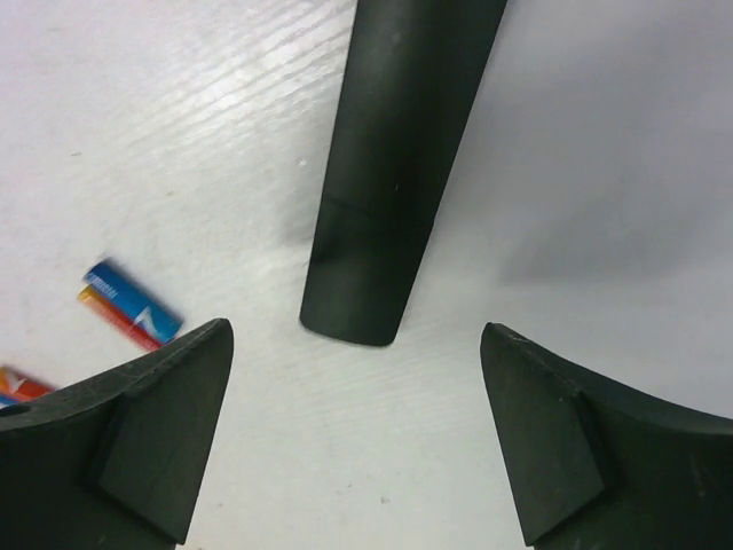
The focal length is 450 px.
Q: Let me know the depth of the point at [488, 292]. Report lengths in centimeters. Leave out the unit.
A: 16.8
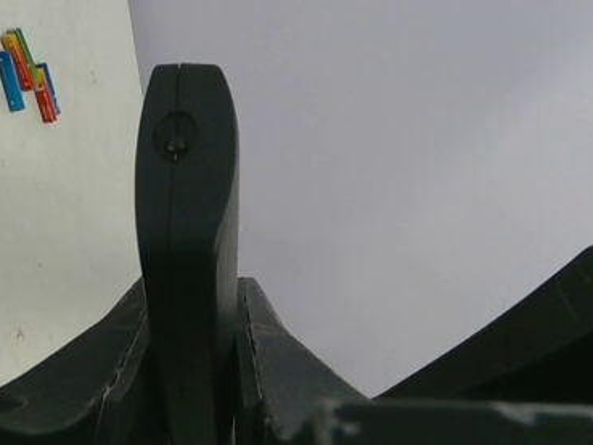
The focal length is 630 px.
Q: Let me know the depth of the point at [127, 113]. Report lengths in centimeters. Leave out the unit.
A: 73.2
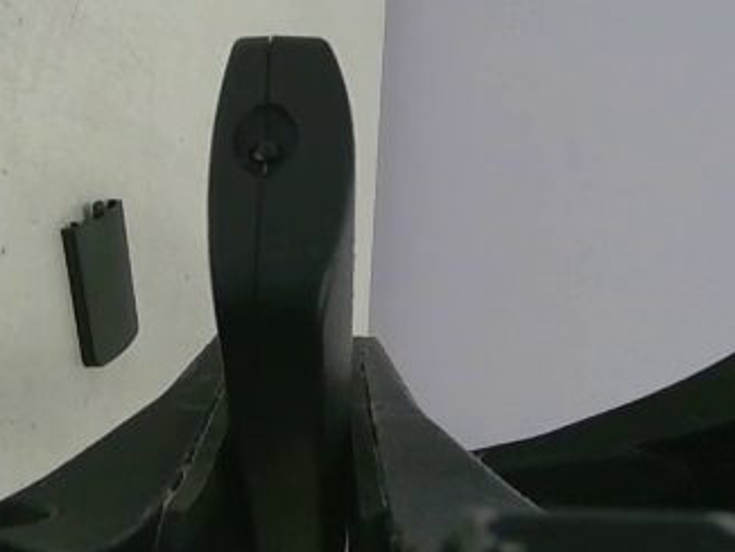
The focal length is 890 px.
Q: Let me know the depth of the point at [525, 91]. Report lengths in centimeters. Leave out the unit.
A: 88.0
